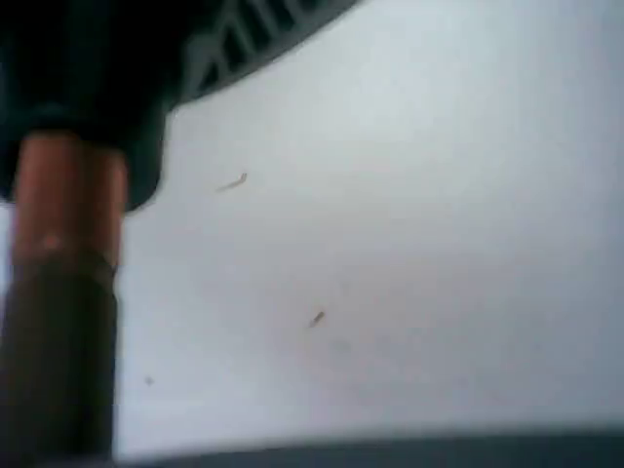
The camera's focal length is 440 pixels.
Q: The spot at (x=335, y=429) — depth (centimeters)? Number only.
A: 21.2
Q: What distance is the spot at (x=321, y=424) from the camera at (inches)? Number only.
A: 8.4
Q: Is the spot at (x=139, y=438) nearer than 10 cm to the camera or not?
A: No
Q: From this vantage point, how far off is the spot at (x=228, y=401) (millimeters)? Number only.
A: 214
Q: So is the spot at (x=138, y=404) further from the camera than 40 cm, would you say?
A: No
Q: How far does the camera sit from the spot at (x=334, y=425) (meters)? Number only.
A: 0.212
